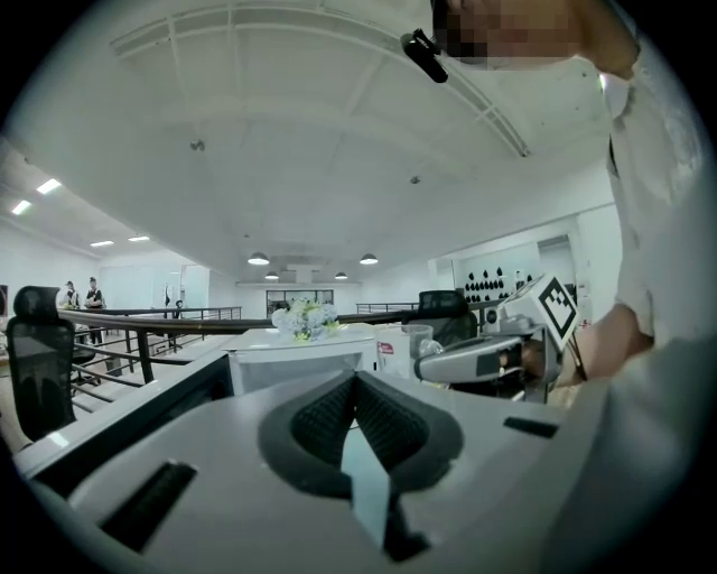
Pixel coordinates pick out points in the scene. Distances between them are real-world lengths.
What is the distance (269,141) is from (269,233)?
3.46 metres

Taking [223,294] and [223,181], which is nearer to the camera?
[223,181]

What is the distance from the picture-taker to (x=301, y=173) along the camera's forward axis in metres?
2.86

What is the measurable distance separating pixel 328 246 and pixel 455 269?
15.344 ft

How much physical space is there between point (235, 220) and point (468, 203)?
5.88m

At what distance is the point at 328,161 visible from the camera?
266.1 cm

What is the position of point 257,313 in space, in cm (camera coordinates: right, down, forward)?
(-429.5, 116.4, 648.7)

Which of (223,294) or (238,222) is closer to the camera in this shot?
(238,222)

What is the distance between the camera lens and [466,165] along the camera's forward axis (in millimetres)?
2575

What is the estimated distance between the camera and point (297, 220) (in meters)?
4.55

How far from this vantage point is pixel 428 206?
13.007ft

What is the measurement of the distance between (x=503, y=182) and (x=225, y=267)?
24.178 feet

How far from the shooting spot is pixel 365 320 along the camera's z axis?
1.02 m

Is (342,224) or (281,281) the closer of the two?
(342,224)

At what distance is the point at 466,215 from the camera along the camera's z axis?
3.14 metres

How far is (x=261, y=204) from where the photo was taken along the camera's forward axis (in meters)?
3.58

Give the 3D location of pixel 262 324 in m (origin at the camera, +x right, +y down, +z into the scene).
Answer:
(-0.496, 0.200, 0.796)
